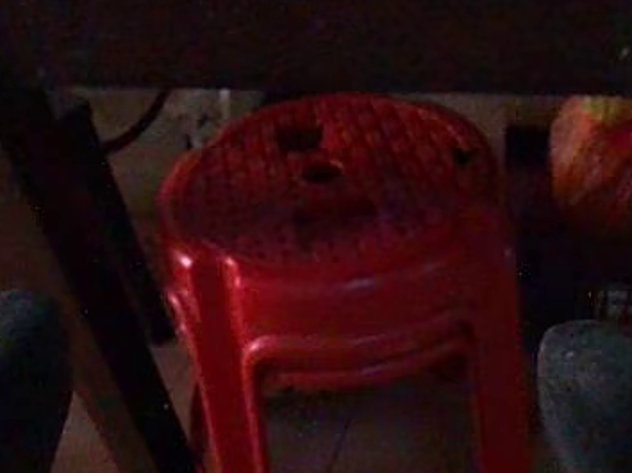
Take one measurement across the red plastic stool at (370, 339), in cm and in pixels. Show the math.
Physical size ~ 27.5 cm
Opposite edges: (194, 372), (519, 312)
Apparent size = sqrt((519 - 194)**2 + (372 - 312)**2) = 330 px
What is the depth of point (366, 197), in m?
0.586
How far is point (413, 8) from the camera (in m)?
0.332
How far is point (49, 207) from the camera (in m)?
0.562
